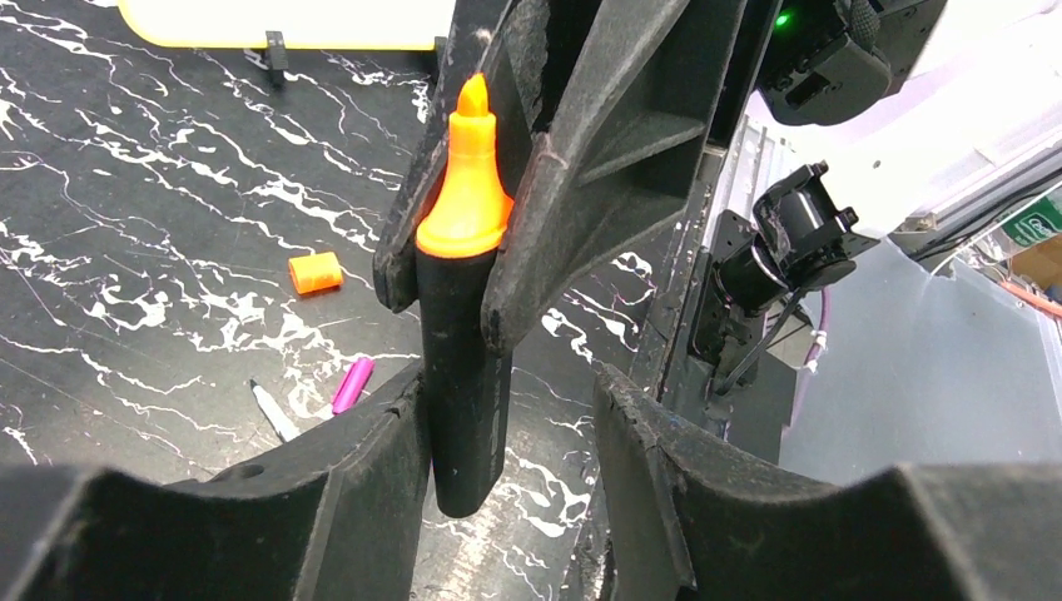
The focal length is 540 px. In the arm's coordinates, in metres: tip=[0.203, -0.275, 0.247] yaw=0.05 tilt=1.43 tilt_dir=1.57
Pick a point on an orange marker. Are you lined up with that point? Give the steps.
Orange marker: at (462, 226)
Spot straight below the gripper: (383, 515)
Gap right in the image ≈ -0.030 m, after correcting for the viewing angle (in raw pixels, the point is right of the landing spot)
Gap up in the image ≈ -0.001 m
Image right, in the arm's axes = (cos(yaw), sin(yaw)) = (cos(0.05), sin(0.05)) = (0.999, 0.050)
Image up, in the arm's axes = (-sin(yaw), cos(yaw)) = (-0.050, 0.999)
Move = gap right * image right + gap up * image up = -0.030 * (0.999, 0.050) + (-0.001) * (-0.050, 0.999) = (-0.030, -0.002) m
New position = tip + move = (0.203, -0.275) + (-0.030, -0.002) = (0.173, -0.277) m
Length of the move = sqrt((-0.030)^2 + (-0.002)^2) = 0.030 m
Lined up (within 0.02 m)? 0.030 >= 0.02, so no
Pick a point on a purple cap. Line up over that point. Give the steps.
Purple cap: at (356, 378)
Spot straight below the gripper: (383, 515)
Gap right in the image ≈ -0.030 m
Gap up in the image ≈ 0.084 m
Image right, in the arm's axes = (cos(yaw), sin(yaw)) = (cos(0.05), sin(0.05)) = (0.999, 0.050)
Image up, in the arm's axes = (-sin(yaw), cos(yaw)) = (-0.050, 0.999)
Move = gap right * image right + gap up * image up = -0.030 * (0.999, 0.050) + 0.084 * (-0.050, 0.999) = (-0.034, 0.082) m
New position = tip + move = (0.203, -0.275) + (-0.034, 0.082) = (0.169, -0.193) m
Length of the move = sqrt((-0.034)^2 + 0.082^2) = 0.089 m
Lined up to begin with (within 0.02 m)? 0.089 >= 0.02, so no
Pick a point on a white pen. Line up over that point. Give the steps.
White pen: at (282, 425)
Spot straight below the gripper: (383, 515)
Gap right in the image ≈ -0.069 m
Gap up in the image ≈ 0.047 m
Image right, in the arm's axes = (cos(yaw), sin(yaw)) = (cos(0.05), sin(0.05)) = (0.999, 0.050)
Image up, in the arm's axes = (-sin(yaw), cos(yaw)) = (-0.050, 0.999)
Move = gap right * image right + gap up * image up = -0.069 * (0.999, 0.050) + 0.047 * (-0.050, 0.999) = (-0.071, 0.044) m
New position = tip + move = (0.203, -0.275) + (-0.071, 0.044) = (0.132, -0.231) m
Length of the move = sqrt((-0.071)^2 + 0.044^2) = 0.084 m
Lined up to begin with (within 0.02 m)? 0.084 >= 0.02, so no
